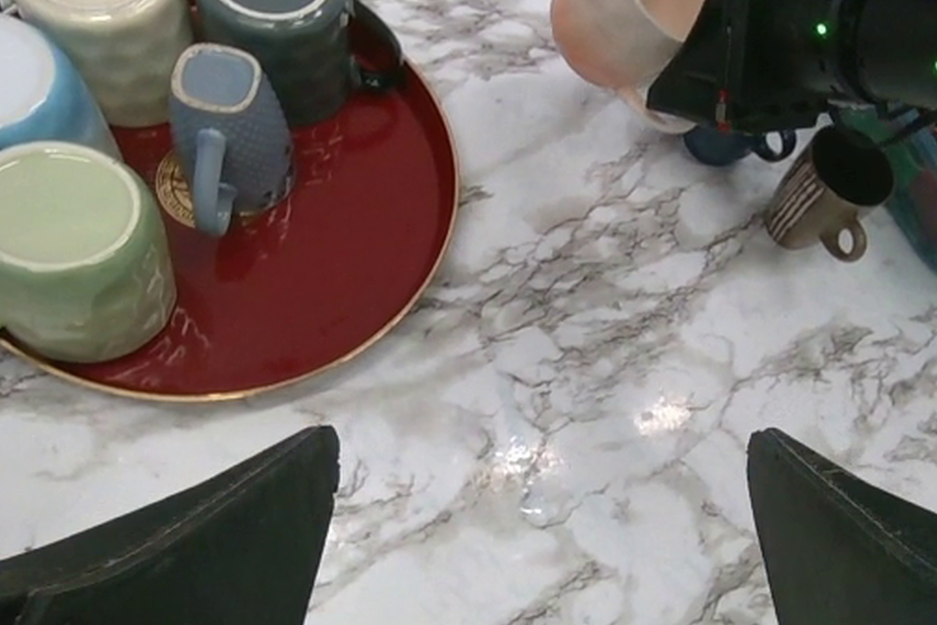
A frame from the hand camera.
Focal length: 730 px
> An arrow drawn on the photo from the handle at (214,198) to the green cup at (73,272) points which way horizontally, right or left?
left
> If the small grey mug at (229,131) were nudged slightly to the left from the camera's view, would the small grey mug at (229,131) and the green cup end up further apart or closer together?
closer together
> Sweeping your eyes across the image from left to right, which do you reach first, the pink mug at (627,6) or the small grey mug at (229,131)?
the small grey mug
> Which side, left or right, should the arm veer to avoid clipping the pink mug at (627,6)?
left
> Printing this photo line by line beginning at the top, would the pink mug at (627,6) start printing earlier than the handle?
yes
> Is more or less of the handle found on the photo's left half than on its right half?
more
